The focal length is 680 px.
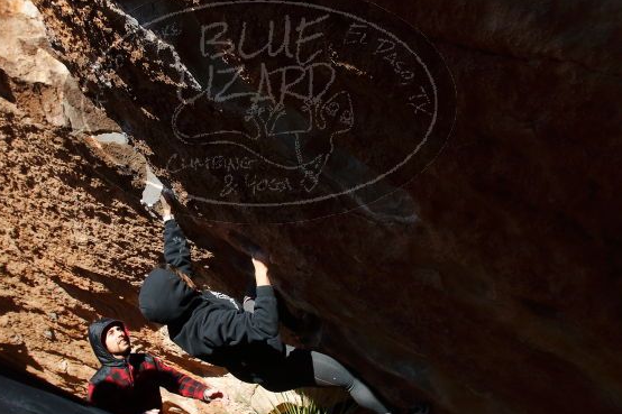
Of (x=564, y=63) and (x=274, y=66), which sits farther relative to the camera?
(x=274, y=66)

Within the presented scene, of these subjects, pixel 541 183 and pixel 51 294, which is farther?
pixel 51 294

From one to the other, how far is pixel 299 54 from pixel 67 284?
117 inches

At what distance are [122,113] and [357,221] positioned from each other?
3.80 feet

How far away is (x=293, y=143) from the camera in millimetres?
2416

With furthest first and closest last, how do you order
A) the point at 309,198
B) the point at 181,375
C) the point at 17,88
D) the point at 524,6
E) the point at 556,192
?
the point at 181,375
the point at 17,88
the point at 309,198
the point at 556,192
the point at 524,6

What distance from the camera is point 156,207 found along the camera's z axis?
132 inches

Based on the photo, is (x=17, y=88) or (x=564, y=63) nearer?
(x=564, y=63)

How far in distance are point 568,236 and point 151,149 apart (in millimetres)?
1744

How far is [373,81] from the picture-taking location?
80.6 inches

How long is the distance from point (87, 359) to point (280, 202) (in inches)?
121

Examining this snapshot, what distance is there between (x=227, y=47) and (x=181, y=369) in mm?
3180

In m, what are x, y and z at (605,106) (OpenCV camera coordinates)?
(0.72, -0.25, 1.74)

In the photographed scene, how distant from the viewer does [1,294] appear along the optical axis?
4.80 meters

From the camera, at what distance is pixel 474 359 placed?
9.23 feet

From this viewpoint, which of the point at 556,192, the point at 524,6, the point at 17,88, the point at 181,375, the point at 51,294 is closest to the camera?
the point at 524,6

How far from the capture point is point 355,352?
3.39 metres

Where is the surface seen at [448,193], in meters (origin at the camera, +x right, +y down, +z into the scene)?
(0.44, -0.04, 2.20)

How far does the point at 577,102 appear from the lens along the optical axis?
1763mm

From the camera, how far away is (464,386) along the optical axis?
3.02 metres

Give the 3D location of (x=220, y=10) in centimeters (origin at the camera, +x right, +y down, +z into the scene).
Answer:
(-28, -60, 207)

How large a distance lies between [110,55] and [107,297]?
225 centimetres

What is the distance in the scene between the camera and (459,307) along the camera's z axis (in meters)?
2.62
